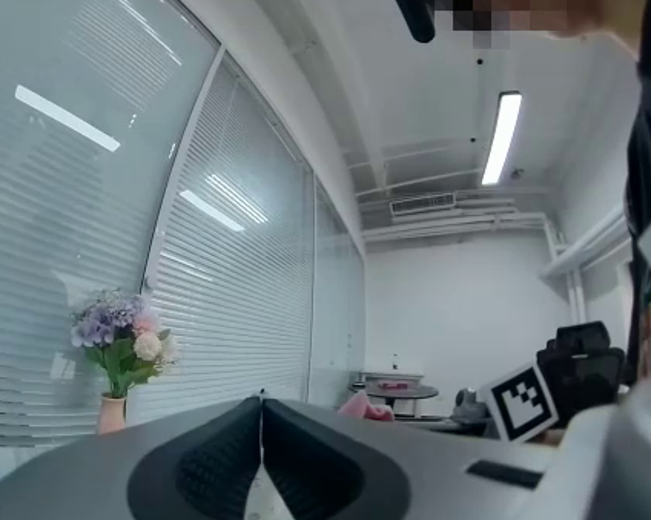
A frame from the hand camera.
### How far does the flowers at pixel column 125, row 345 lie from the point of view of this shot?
~0.3 m

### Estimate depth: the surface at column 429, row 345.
~3.1 m

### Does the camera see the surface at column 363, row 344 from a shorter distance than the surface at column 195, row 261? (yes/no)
no

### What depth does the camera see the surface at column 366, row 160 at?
~3.2 m

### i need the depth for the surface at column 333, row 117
~2.6 m

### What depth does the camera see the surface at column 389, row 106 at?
~2.4 m

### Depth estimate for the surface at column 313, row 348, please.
~1.4 m

